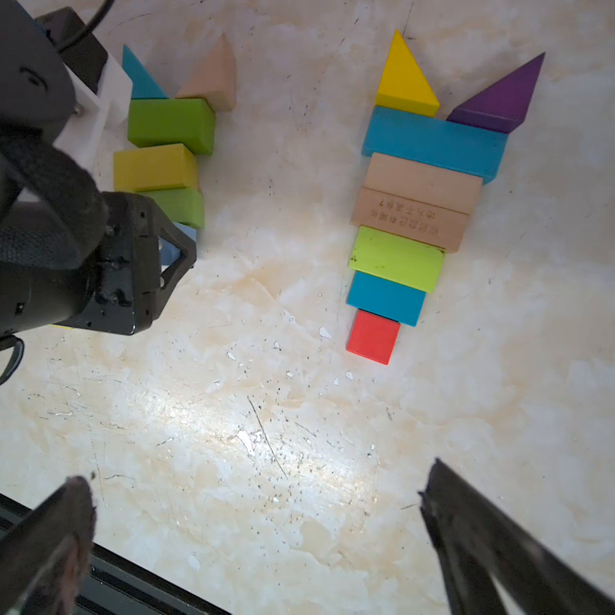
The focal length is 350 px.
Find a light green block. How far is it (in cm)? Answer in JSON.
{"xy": [399, 259], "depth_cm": 24.4}
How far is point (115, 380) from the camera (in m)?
0.307
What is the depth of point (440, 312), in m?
0.253
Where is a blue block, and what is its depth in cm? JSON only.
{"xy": [443, 144], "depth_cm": 23.7}
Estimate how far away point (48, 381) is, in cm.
32.1
